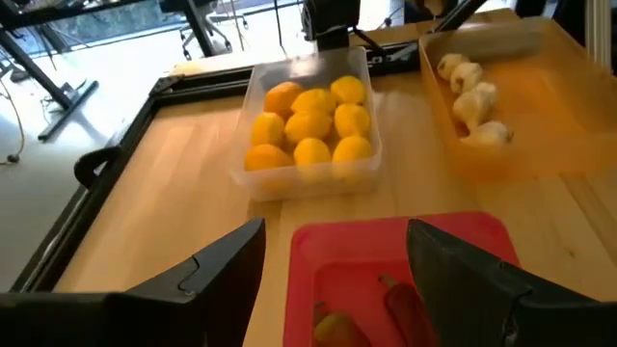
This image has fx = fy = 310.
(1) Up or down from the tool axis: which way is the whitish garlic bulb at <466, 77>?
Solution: up
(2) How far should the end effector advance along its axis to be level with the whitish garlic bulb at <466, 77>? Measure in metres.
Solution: ~0.371 m
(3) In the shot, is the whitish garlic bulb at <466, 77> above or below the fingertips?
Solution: above
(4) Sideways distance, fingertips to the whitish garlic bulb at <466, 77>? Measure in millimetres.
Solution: right 210 mm
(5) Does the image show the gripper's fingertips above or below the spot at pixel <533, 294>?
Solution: above
